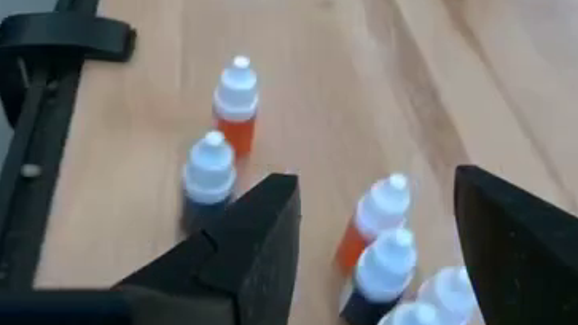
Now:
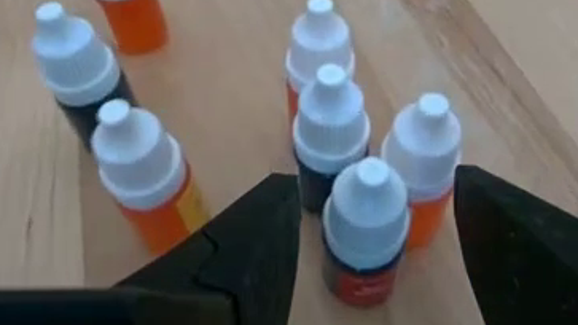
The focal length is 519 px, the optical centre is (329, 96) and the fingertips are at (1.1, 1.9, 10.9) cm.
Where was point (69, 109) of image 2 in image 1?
[194, 202]
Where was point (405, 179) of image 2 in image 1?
[435, 321]
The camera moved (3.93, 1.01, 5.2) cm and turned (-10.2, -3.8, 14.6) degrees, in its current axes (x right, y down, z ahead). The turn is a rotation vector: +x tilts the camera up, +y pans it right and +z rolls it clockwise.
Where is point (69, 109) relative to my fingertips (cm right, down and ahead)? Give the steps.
In image 1: (194, 202)
Lens distortion: small
Without the rotation = (194, 202) rotated by (10.2, 3.8, -14.6) degrees = (251, 133)
Shift in x = 251 − 69 = 182 px
Pixels from centre = 251 − 329 = -78 px
Depth = (focal length × move right − pixels from centre × move ahead) / shift = (519 × 3.93 − (-78) × 5.2) / 182 = (2039.67 − (-405.6)) / 182 = 2445.27 / 182 = 13.4 cm
Right of the camera = (x − centre x) × depth / focal length = (69 − 329) × 13.4 / 519 = -6.7 cm
Down from the camera = (y − centre y) × depth / focal length = (109 − 96) × 13.4 / 519 = 0.3 cm
From the fingertips = (right, down, depth) − fingertips = (-6.7, 0.3, 13.4) − (1.1, 1.9, 10.9) = (-7.8, -1.6, 2.5) cm
Between the fingers? no
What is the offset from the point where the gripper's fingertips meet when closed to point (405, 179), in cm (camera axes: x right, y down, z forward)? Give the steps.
In image 1: (435, 321)
Lens distortion: small
Without the rotation = (435, 321) rotated by (10.2, 3.8, -14.6) degrees = (505, 186)
Shift in x = 505 − 405 = 100 px
Pixels from centre = 505 − 329 = 176 px
Depth = (focal length × move right − pixels from centre × move ahead) / shift = (519 × 3.93 − 176 × 5.2) / 100 = (2039.67 − 915.2) / 100 = 1124.47 / 100 = 11.2 cm
Right of the camera = (x − centre x) × depth / focal length = (405 − 329) × 11.2 / 519 = 1.6 cm
Down from the camera = (y − centre y) × depth / focal length = (179 − 96) × 11.2 / 519 = 1.8 cm
From the fingertips = (right, down, depth) − fingertips = (1.6, 1.8, 11.2) − (1.1, 1.9, 10.9) = (0.5, -0.1, 0.3) cm
Between the fingers? yes
